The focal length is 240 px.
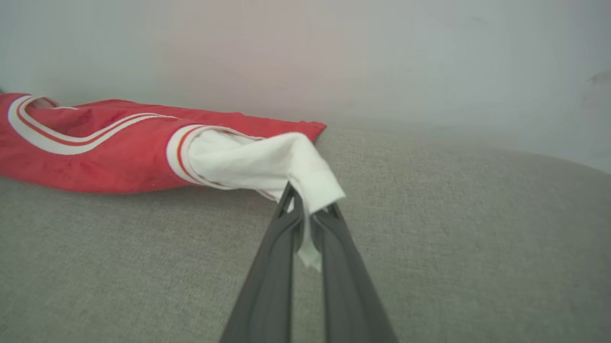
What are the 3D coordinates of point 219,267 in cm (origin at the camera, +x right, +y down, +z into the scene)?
(-6.1, 7.1, 16.6)

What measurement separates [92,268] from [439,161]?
325 millimetres

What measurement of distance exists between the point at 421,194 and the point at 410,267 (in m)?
0.07

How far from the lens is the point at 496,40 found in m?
0.31

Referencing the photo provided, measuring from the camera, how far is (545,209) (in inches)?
8.19

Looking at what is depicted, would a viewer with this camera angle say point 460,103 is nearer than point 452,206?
No

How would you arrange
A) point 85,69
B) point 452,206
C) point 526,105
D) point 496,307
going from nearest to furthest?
point 496,307
point 452,206
point 526,105
point 85,69

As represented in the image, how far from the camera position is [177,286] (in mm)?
157

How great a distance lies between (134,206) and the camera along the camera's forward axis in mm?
200

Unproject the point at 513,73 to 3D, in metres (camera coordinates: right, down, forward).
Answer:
(0.312, -0.142, 0.332)

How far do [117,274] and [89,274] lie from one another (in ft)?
0.07

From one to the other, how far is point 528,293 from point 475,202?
3.12 inches

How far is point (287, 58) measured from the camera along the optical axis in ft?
1.23

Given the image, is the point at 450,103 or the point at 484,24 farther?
the point at 450,103

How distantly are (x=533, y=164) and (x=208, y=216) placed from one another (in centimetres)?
34.9

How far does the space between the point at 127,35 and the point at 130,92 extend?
0.13 m

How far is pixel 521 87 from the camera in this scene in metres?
0.34

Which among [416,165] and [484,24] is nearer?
[416,165]

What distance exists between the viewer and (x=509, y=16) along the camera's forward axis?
284 millimetres

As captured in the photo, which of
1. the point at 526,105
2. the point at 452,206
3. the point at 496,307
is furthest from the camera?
the point at 526,105

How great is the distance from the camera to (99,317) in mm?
144

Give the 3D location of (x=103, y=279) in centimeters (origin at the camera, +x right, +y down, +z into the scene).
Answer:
(-14.3, 7.9, 15.9)

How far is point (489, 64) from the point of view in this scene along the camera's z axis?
1.081 feet
